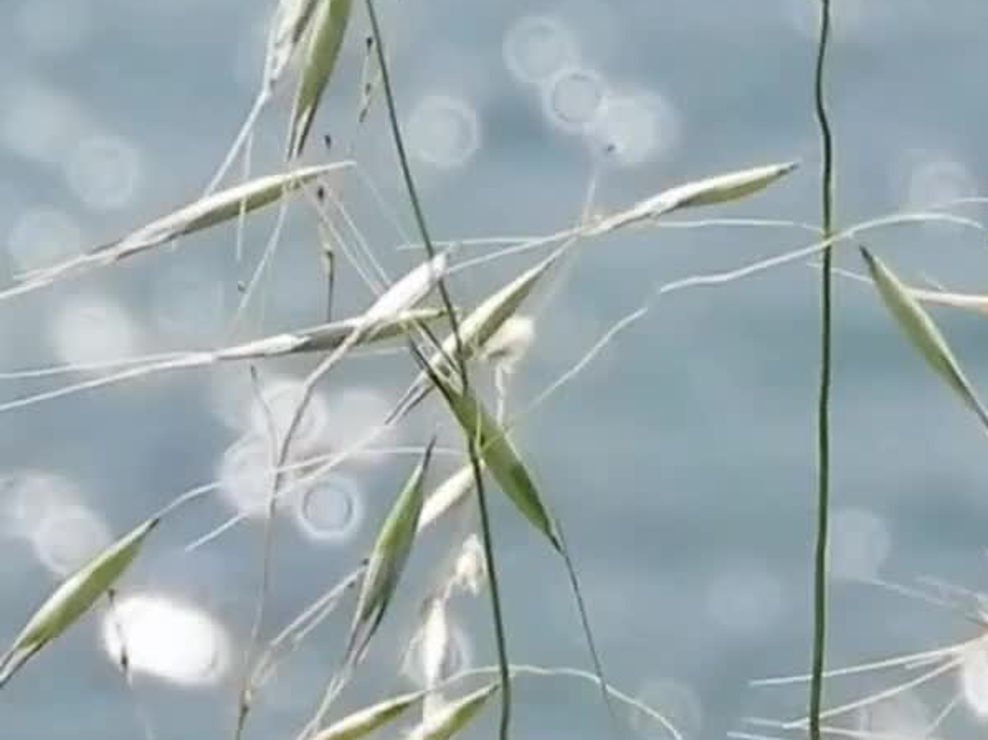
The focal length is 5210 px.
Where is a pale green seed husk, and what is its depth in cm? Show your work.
Position in the image: (390, 555)
Endpoints: (352, 654), (430, 443)
Size in the image = √((430 - 352)² + (654 - 443)²) = 225 px
Physical size ≈ 2.3 cm
Distance from the camera = focal length × physical size / size in the image = 5210 × 2.3 / 225 = 53.3 cm
